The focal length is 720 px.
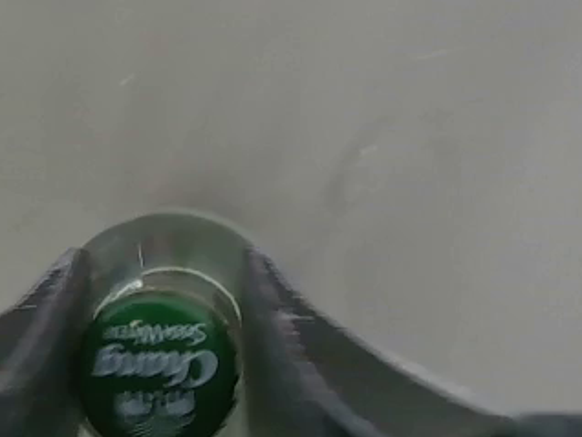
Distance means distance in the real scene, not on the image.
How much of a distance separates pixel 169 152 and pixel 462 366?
0.455 feet

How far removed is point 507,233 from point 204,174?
0.119 metres

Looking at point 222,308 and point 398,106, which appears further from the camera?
point 398,106

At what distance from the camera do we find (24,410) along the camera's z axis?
78 millimetres

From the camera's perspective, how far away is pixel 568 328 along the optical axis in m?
0.292

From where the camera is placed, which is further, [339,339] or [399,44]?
[399,44]

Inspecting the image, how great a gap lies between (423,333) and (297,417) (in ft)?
0.697

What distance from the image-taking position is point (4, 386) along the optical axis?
0.076 metres

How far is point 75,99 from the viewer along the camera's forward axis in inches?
11.00

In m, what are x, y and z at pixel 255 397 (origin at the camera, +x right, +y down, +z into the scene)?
(-0.006, 0.028, 0.115)

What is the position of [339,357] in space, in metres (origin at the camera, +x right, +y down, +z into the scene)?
(0.006, 0.017, 0.093)

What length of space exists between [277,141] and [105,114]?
7.0 cm

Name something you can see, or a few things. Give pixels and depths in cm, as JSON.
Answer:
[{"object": "green cap", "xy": [161, 373], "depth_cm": 11.4}]

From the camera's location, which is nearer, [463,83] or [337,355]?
[337,355]

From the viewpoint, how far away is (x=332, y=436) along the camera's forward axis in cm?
6.6

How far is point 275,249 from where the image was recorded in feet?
0.931

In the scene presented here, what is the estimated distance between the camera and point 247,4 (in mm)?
288

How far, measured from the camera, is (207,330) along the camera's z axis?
0.116 meters
